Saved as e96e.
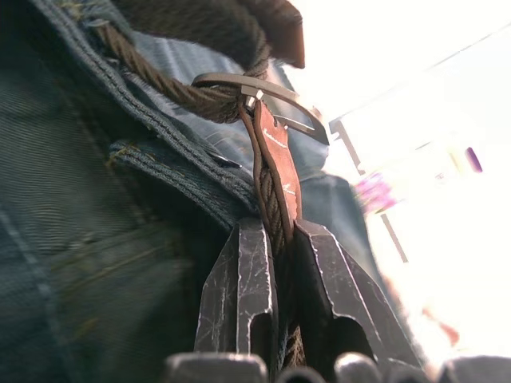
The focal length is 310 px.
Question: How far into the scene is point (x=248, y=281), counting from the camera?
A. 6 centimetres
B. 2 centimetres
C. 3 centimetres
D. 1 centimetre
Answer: A.

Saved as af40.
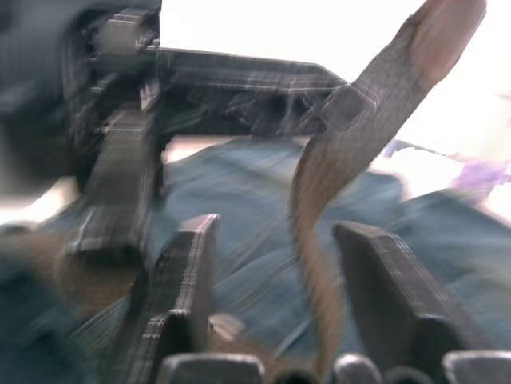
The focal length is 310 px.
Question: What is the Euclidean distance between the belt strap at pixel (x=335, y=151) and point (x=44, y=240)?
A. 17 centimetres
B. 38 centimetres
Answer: A.

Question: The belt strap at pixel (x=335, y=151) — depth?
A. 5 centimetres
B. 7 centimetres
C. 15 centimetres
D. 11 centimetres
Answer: D.

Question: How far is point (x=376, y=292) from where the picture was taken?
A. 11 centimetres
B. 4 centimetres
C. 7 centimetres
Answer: C.

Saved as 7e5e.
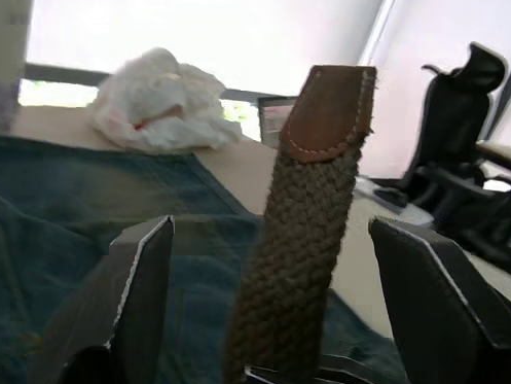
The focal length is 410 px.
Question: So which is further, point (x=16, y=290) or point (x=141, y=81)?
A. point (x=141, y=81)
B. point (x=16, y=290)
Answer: A.

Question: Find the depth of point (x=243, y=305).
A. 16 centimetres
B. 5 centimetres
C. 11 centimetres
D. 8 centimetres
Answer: C.

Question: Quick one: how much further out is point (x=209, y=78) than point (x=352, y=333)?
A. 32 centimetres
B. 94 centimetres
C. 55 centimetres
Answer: A.

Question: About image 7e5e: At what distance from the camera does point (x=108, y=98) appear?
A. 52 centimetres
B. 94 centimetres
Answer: A.

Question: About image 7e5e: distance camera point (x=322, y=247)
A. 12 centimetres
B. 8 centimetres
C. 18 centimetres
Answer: A.

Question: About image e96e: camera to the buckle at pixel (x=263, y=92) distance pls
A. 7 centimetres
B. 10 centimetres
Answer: B.

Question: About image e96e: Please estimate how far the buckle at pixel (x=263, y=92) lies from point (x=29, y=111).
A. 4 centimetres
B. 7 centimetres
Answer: B.

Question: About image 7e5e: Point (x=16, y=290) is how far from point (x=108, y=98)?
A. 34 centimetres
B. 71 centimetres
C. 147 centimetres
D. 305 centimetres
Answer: A.

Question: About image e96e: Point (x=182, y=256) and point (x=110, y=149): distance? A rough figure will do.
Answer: 4 centimetres

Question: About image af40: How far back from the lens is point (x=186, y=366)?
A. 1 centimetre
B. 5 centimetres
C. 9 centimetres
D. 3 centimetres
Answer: B.

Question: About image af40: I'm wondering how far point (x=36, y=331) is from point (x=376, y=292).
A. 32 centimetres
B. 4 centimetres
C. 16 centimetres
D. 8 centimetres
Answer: C.

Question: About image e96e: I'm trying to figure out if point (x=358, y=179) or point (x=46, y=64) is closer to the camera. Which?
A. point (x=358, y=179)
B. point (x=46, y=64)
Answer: B.

